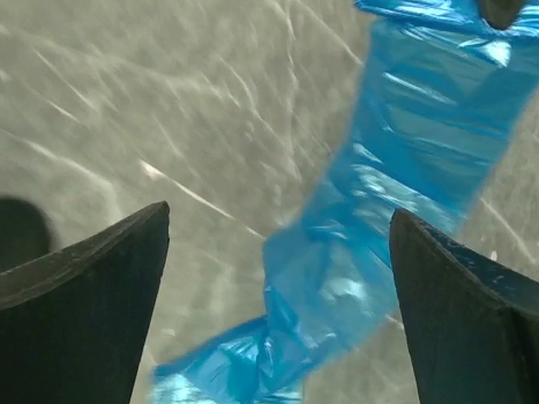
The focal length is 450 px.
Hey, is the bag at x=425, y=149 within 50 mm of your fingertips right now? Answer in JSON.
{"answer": false}
